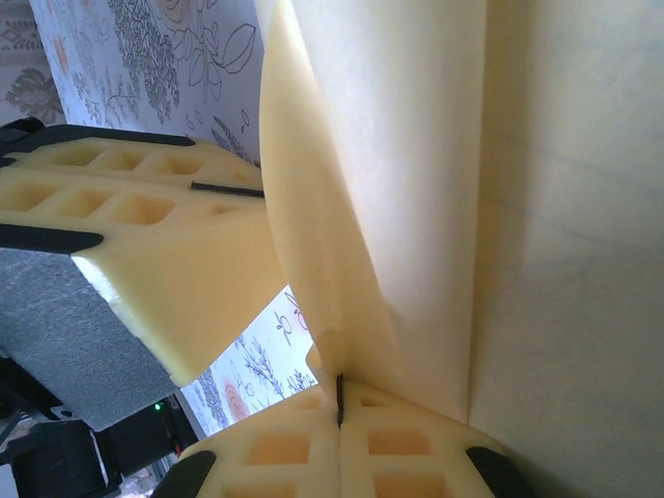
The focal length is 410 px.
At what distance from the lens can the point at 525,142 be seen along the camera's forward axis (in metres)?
0.047

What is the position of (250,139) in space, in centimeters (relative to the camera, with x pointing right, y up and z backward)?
(-2.2, 2.8, -10.3)

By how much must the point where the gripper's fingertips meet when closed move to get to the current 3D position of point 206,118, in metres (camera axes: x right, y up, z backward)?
(-0.041, 0.076, -0.031)

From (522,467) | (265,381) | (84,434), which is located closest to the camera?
(522,467)

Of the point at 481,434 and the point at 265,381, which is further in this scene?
the point at 265,381

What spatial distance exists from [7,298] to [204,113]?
0.251 feet

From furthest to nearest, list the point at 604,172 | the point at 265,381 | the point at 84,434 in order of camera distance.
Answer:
the point at 84,434, the point at 265,381, the point at 604,172

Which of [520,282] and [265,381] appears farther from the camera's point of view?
[265,381]

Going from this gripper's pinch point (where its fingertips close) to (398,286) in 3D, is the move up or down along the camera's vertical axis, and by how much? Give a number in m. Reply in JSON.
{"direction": "up", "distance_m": 0.030}

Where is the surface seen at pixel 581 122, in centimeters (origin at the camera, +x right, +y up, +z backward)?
(2.5, 1.3, -4.1)

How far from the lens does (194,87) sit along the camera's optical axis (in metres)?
0.125

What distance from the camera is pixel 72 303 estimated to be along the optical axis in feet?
0.228

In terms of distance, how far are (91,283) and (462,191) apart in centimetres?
6.0

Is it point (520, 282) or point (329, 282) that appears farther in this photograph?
point (329, 282)

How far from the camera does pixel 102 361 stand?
0.077 meters

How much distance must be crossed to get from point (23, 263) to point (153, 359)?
0.028m

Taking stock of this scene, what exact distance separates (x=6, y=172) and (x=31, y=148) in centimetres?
1.3

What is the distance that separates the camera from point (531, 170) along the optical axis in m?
0.047

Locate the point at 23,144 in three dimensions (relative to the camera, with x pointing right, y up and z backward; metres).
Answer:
(-0.073, 0.024, -0.094)

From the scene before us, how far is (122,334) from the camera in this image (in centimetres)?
7.3

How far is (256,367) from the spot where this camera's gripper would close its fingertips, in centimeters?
7.2

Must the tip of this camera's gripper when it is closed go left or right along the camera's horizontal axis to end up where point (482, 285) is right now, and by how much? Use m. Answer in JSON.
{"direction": "right", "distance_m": 0.020}

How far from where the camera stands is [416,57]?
0.156 ft

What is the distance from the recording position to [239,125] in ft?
0.351

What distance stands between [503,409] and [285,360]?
0.081m

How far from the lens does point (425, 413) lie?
0.074m

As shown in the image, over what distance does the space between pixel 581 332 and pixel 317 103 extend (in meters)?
0.046
